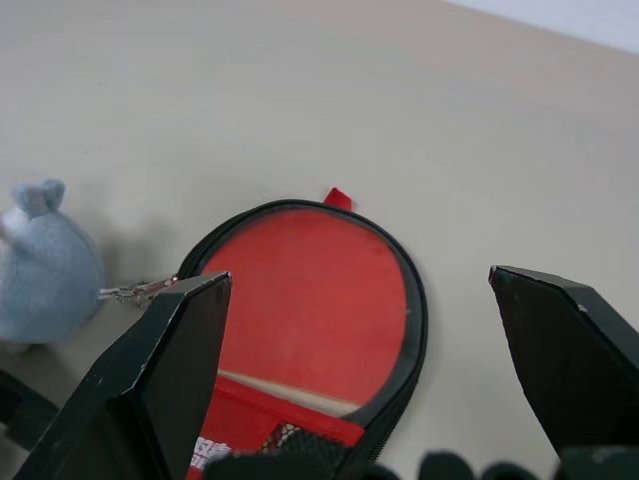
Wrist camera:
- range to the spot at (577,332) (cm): 7
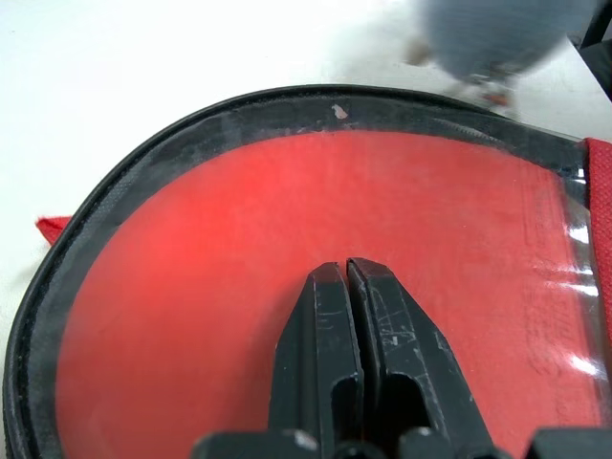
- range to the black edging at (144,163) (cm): 13
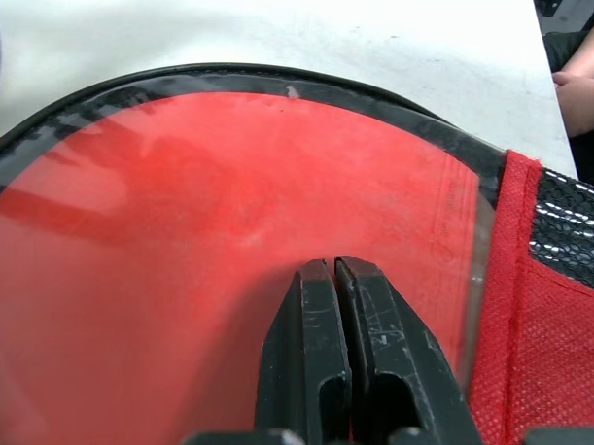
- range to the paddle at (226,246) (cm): 11
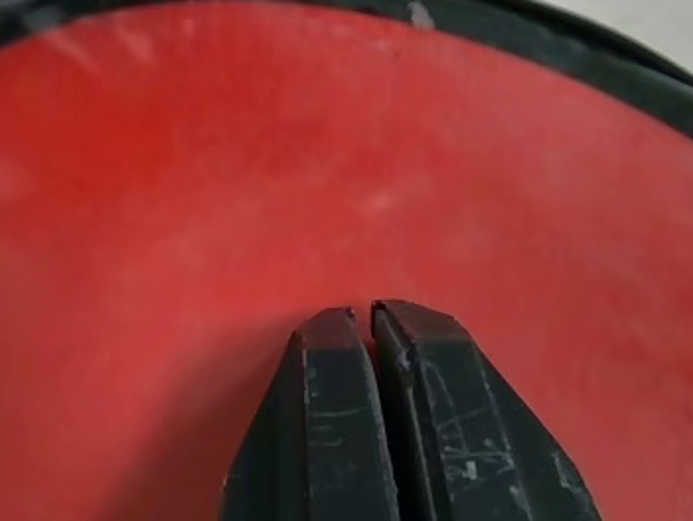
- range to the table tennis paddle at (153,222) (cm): 11
